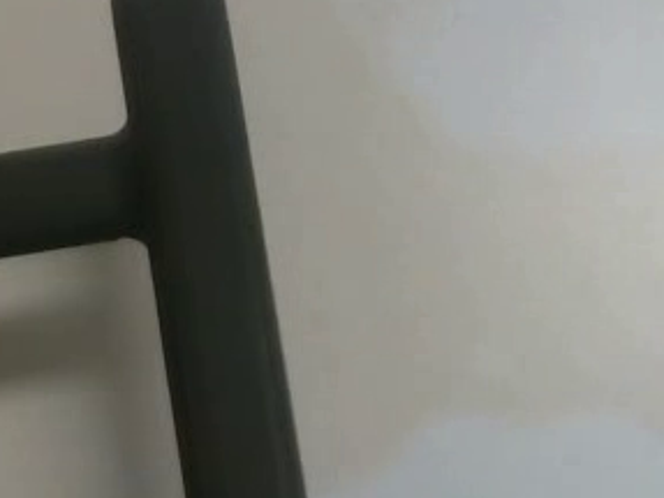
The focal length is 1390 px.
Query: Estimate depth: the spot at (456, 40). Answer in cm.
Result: 25.6 centimetres
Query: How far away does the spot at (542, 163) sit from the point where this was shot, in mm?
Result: 252 millimetres
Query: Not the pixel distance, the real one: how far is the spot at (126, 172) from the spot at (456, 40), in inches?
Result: 4.4 inches
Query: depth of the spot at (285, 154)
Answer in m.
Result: 0.251 metres
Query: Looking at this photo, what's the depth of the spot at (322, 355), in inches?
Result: 9.6 inches
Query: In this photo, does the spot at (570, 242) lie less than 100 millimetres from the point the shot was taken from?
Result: no
